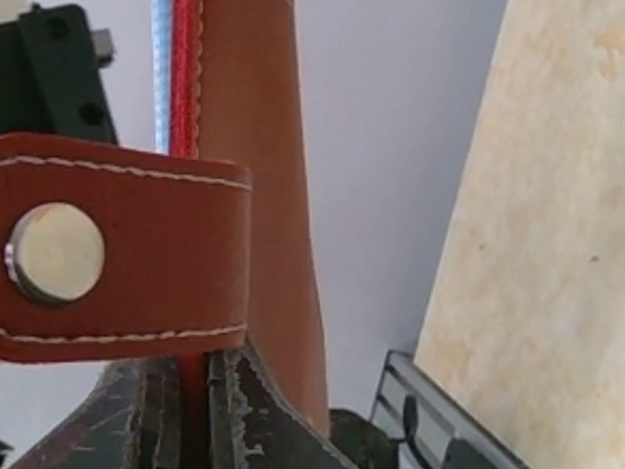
nearer the camera, pixel [623, 423] or pixel [498, 43] = pixel [623, 423]
pixel [325, 290] depth beyond pixel [293, 239] = 0.695 m
d(pixel [623, 423], pixel [498, 43]) = 0.397 m
